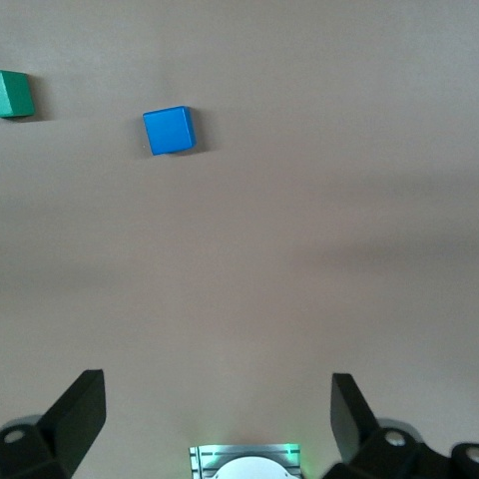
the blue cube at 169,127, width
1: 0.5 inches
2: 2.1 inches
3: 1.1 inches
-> 2
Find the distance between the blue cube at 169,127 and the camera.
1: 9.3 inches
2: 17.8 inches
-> 2
